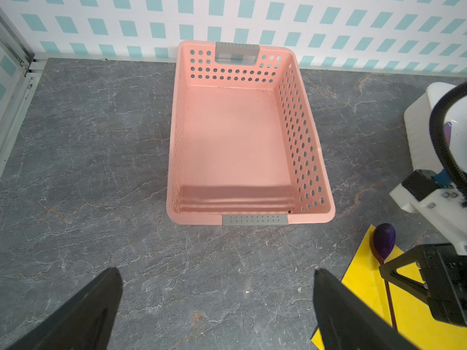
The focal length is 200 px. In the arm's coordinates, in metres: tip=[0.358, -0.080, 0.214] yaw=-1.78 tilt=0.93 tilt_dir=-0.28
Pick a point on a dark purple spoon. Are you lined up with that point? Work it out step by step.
Dark purple spoon: pixel (382, 241)
Spot straight below the gripper: (200, 275)
Gap right in the image ~ 0.280 m
Gap up in the image ~ 0.041 m
Image right, in the arm's axes = (cos(yaw), sin(yaw)) = (cos(-1.78), sin(-1.78)) = (-0.208, -0.978)
Image up, in the arm's axes = (-sin(yaw), cos(yaw)) = (0.978, -0.208)
Move = gap right * image right + gap up * image up = 0.280 * (-0.208, -0.978) + 0.041 * (0.978, -0.208) = (-0.018, -0.282) m
Target = tip + move = (0.358, -0.080) + (-0.018, -0.282) = (0.340, -0.362) m
Length of the move = sqrt((-0.018)**2 + (-0.282)**2) = 0.283 m
Lined up (within 0.02 m)? 0.283 >= 0.02, so no
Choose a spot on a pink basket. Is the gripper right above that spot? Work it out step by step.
Pink basket: pixel (247, 173)
Spot straight below the gripper: (200, 275)
Gap right in the image ~ 0.079 m
Gap up in the image ~ 0.150 m
Image right, in the arm's axes = (cos(yaw), sin(yaw)) = (cos(-1.78), sin(-1.78)) = (-0.208, -0.978)
Image up, in the arm's axes = (-sin(yaw), cos(yaw)) = (0.978, -0.208)
Move = gap right * image right + gap up * image up = 0.079 * (-0.208, -0.978) + 0.150 * (0.978, -0.208) = (0.130, -0.108) m
Target = tip + move = (0.358, -0.080) + (0.130, -0.108) = (0.488, -0.188) m
Length of the move = sqrt(0.130**2 + (-0.108)**2) = 0.169 m
Lined up (within 0.02 m)? 0.169 >= 0.02, so no
